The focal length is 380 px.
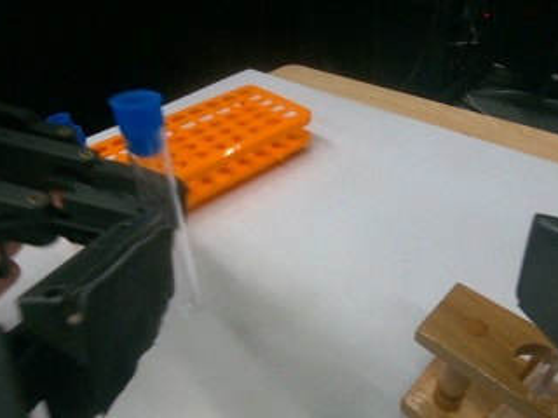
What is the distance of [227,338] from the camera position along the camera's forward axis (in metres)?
0.265

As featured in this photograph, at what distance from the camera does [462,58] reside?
170.8cm

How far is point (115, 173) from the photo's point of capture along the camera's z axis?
0.161 meters

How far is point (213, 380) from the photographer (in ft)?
0.797

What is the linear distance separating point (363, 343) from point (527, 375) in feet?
0.393

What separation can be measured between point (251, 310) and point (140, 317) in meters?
0.213

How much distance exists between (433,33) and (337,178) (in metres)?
1.329

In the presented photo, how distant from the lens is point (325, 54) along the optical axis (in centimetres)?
168.6

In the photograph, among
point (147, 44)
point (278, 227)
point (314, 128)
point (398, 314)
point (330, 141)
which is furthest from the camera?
point (147, 44)

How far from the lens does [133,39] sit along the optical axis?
109.1cm

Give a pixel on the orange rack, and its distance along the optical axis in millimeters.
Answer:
(234, 140), 391 millimeters

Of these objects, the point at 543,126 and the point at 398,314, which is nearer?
the point at 398,314

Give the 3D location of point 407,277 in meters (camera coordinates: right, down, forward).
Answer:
(0.097, 0.052, 0.281)

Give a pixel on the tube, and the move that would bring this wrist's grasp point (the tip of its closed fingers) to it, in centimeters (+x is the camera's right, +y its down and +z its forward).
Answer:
(156,175), offset (-6.1, -1.9, 2.9)

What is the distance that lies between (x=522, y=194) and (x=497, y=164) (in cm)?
5.0

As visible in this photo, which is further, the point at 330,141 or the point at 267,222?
the point at 330,141

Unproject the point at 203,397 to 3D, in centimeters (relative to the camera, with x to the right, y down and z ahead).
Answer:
(-4.6, 11.6, 23.6)

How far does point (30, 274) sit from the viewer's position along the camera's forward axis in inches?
13.42

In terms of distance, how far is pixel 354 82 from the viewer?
2.034ft
